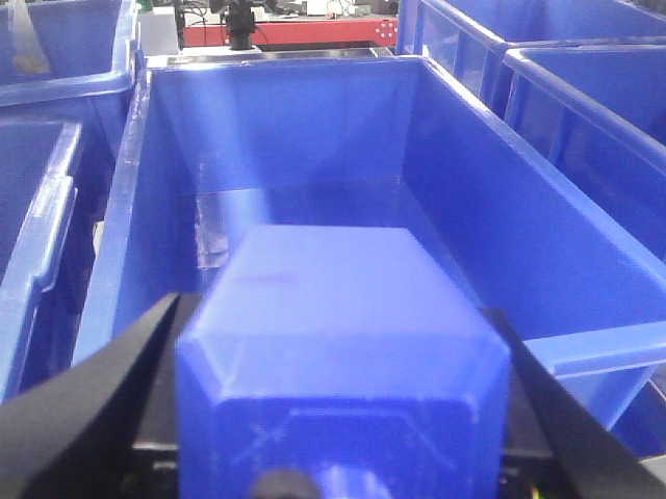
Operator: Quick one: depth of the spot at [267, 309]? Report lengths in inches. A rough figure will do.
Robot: 3 inches
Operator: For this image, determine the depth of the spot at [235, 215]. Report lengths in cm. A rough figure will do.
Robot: 64 centimeters
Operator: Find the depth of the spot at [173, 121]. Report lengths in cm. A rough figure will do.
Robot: 62 centimeters
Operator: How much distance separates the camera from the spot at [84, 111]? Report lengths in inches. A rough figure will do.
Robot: 20 inches
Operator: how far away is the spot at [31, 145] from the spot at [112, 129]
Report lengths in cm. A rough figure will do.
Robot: 7 centimeters
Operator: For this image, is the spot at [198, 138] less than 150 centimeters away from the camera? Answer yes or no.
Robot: yes
